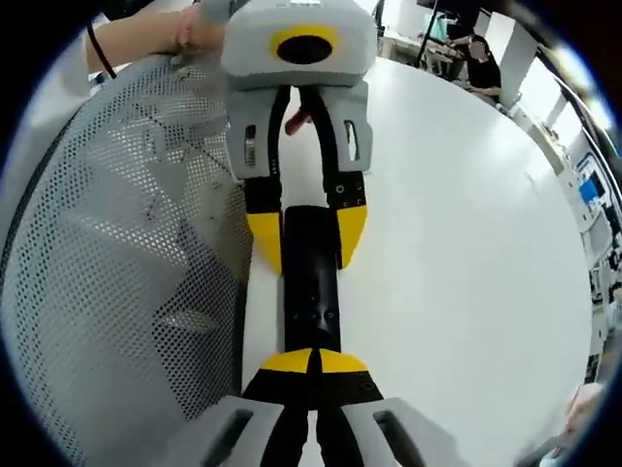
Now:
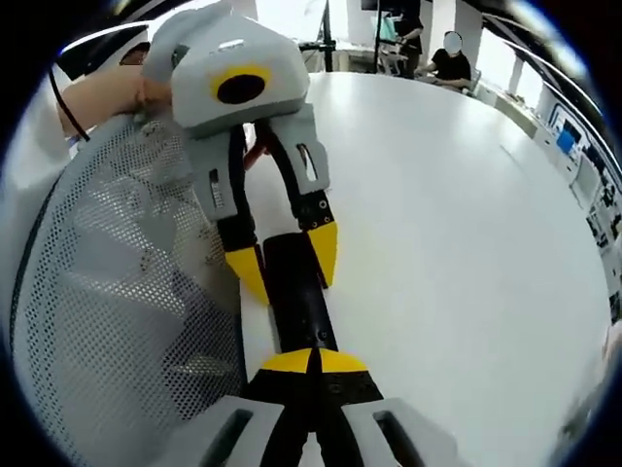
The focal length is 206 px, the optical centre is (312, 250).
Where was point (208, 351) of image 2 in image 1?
[204, 308]
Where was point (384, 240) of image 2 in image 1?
[402, 234]
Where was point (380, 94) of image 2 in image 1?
[419, 90]
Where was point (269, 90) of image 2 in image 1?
[333, 58]
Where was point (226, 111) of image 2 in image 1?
[282, 68]
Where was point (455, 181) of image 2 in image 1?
[476, 194]
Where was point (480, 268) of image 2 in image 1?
[483, 283]
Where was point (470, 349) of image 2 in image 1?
[458, 358]
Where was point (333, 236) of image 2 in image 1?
[362, 220]
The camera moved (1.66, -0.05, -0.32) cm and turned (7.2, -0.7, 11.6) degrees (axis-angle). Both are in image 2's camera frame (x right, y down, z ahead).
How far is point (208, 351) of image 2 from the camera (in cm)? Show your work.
In image 1: (204, 308)
Lens distortion: too large to triangulate
Estimated depth ≈ 15.6 cm
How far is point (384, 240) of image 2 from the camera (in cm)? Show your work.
In image 1: (402, 234)
Lens distortion: too large to triangulate
Estimated depth ≈ 17.8 cm
